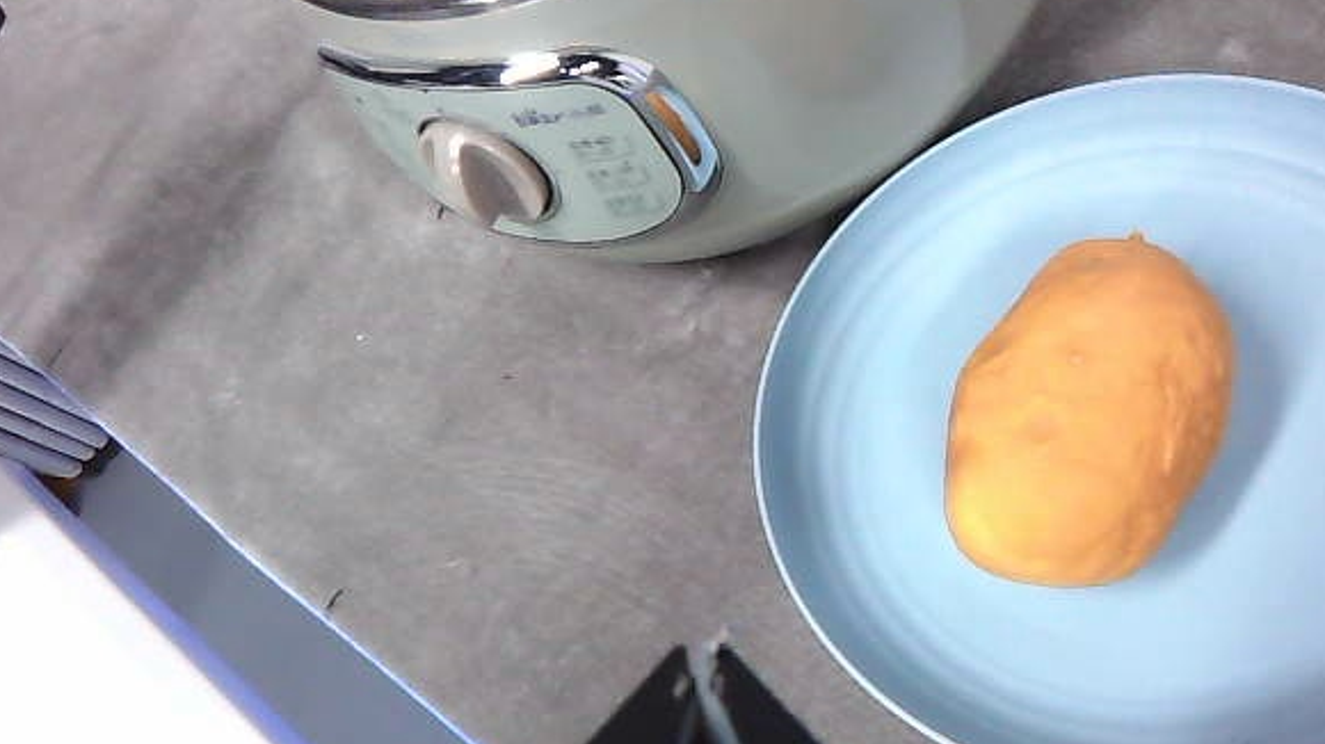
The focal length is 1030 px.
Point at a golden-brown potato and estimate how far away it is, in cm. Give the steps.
Pixel: (1088, 411)
Endpoints: (990, 571), (1182, 264)
Span in pixels = sqrt((1182 - 990)^2 + (571 - 264)^2) = 362 px
True span: about 8.8 cm
Depth = focal length * true span / span in pixels = 1030 * 8.8 / 362 = 25.0 cm
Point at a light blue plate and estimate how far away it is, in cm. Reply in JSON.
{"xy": [1298, 685], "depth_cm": 24.8}
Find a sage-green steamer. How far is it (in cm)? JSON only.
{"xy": [869, 69], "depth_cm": 27.9}
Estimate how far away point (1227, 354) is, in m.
0.245
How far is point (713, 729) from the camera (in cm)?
10.9
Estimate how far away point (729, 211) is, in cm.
30.9
